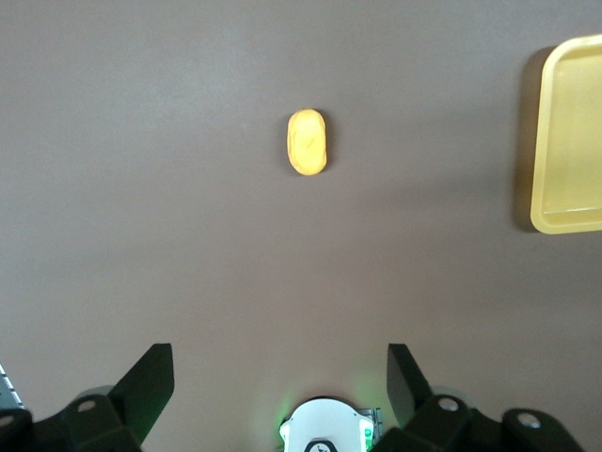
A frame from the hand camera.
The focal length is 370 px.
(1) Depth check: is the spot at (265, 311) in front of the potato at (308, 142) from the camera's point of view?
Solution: No.
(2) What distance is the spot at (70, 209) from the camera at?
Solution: Around 62.2 cm.
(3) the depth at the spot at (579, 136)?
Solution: Around 50.4 cm.
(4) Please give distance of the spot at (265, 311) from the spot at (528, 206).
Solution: Around 45.7 cm.
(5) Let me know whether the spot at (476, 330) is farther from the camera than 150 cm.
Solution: No.
